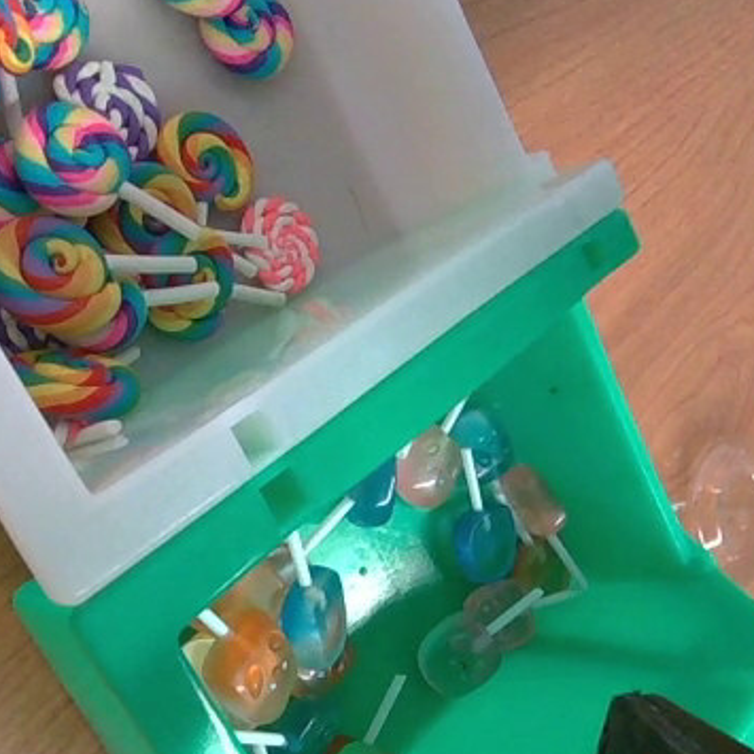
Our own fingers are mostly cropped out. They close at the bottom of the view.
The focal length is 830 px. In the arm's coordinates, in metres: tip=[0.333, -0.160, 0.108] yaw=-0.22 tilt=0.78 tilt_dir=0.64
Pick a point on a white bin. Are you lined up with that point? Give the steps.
White bin: at (383, 128)
Spot straight below the gripper: (195, 721)
Offset right in the picture ≈ 0.088 m
Offset up in the picture ≈ 0.139 m
Picture right, in the arm's axes = (cos(yaw), sin(yaw)) = (cos(-0.22), sin(-0.22)) = (0.976, -0.218)
Picture up, in the arm's axes = (-sin(yaw), cos(yaw)) = (0.218, 0.976)
Move = offset right × picture right + offset up × picture up = 0.088 × (0.976, -0.218) + 0.139 × (0.218, 0.976) = (0.116, 0.116) m
Goal = tip + move = (0.333, -0.160) + (0.116, 0.116) = (0.449, -0.044) m
Length of the move = √(0.116² + 0.116²) = 0.164 m
Lined up (within 0.02 m)? 0.164 ≥ 0.02, so no
